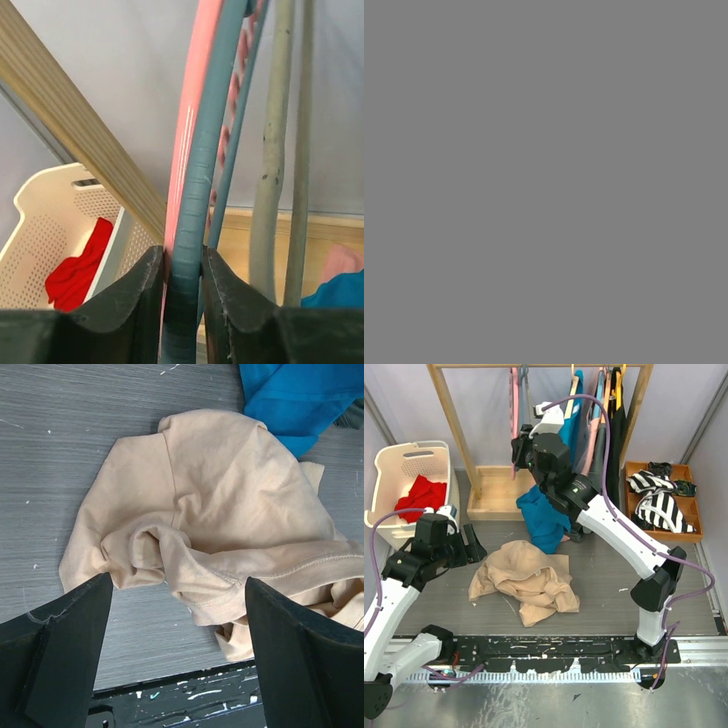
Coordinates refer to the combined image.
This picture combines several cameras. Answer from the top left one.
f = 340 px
Measured left/right from the fingertips, the wooden rack located at (43, 96) sits 12.4 cm to the left.
